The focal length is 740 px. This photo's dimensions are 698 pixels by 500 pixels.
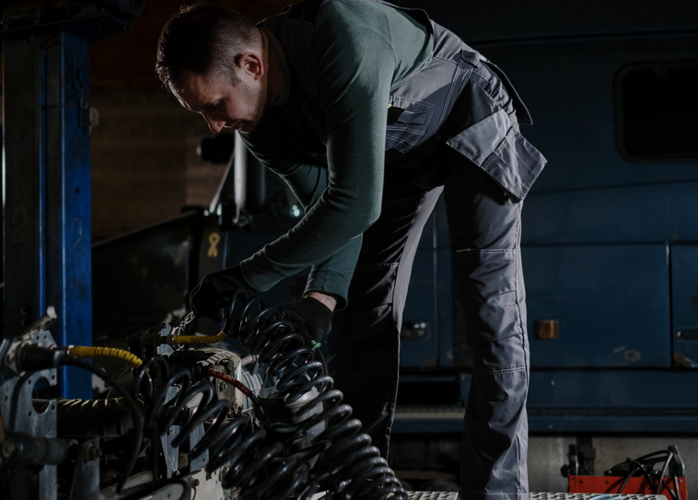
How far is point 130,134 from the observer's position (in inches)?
411

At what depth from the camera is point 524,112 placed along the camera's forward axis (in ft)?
8.35

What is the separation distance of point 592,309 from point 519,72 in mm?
1224

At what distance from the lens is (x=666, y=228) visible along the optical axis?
3.55m

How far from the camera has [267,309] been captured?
191cm

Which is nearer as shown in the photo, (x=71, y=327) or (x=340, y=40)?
(x=340, y=40)

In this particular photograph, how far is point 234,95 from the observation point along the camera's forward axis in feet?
6.42

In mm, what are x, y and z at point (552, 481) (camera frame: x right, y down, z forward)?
(961, 1094, 3489)

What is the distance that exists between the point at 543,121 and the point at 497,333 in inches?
70.2

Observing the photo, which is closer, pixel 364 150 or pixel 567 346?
pixel 364 150

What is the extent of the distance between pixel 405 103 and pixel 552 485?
2.19m

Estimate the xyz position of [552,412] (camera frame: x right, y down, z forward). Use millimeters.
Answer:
(979, 786, 3556)

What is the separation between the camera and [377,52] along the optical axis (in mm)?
1905

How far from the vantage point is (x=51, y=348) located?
137 cm

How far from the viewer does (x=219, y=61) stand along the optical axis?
189 cm

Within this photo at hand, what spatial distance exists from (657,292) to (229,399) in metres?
2.40

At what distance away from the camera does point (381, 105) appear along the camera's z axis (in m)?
1.88

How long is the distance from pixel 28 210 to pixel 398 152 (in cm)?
242

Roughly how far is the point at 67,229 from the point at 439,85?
7.81 feet

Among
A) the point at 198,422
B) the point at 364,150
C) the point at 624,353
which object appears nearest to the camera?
the point at 198,422

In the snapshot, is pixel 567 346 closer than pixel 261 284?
No

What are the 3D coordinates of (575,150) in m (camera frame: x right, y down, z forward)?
(1.11, -0.49, 3.63)

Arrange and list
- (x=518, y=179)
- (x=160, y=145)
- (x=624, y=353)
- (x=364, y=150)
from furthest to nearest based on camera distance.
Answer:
(x=160, y=145), (x=624, y=353), (x=518, y=179), (x=364, y=150)
